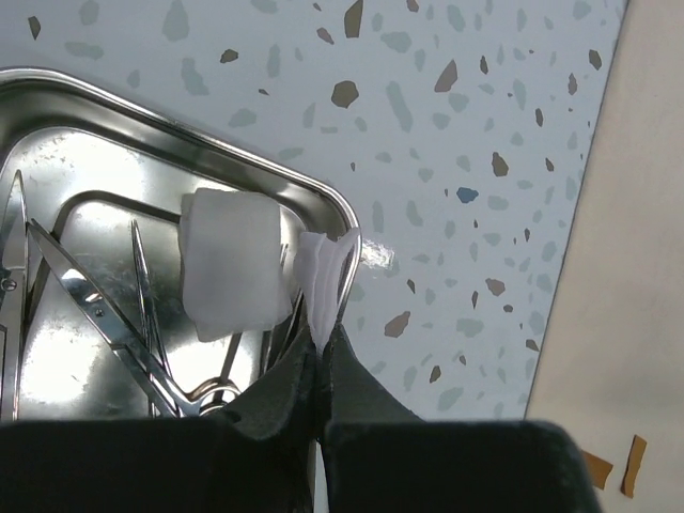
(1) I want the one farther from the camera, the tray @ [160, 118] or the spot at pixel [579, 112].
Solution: the spot at pixel [579, 112]
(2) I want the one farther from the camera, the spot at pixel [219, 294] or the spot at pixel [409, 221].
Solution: the spot at pixel [409, 221]
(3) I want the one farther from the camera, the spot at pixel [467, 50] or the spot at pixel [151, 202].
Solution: the spot at pixel [467, 50]
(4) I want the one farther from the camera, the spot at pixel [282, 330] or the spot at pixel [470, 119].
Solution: the spot at pixel [470, 119]
